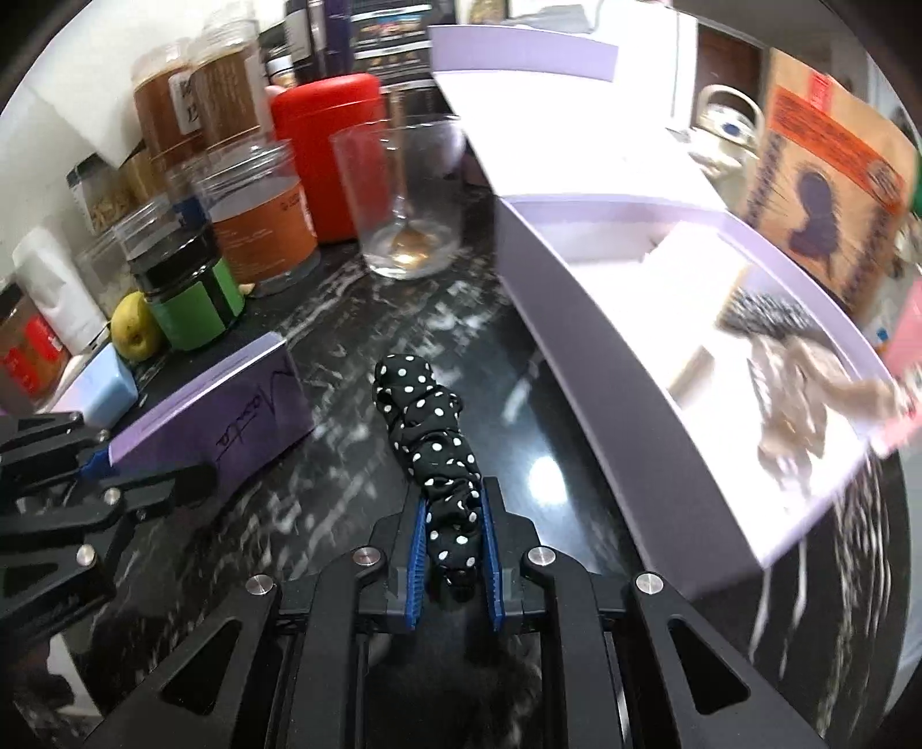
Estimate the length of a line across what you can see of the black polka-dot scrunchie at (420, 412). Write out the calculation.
Actual size ≈ 2.3 cm
Opposite edges: (409, 476), (473, 454)
Apparent size = √((473 - 409)² + (476 - 454)²) = 68 px
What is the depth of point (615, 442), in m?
0.131
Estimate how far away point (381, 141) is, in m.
0.159
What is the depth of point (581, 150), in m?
0.215
